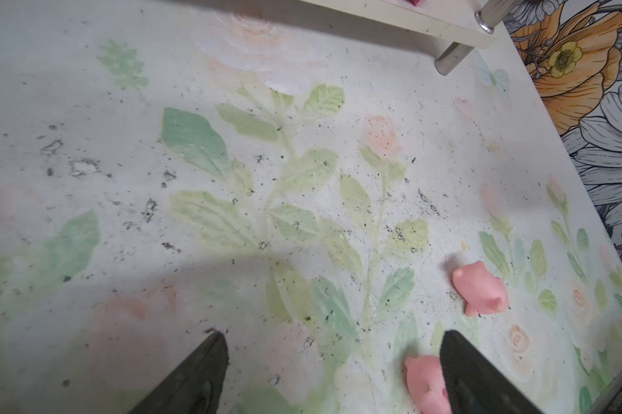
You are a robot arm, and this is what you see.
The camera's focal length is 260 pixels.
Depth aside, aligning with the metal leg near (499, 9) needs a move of 7.3 inches right and 5.5 inches up.
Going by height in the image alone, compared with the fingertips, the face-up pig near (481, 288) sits higher.
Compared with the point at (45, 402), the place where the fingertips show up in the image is higher.
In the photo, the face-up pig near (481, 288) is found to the right of the gripper.
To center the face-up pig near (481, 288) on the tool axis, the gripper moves 4.7 inches right and 2.5 inches down.
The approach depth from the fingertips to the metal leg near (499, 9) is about 10.9 inches.
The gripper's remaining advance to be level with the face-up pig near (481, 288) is 3.7 inches.
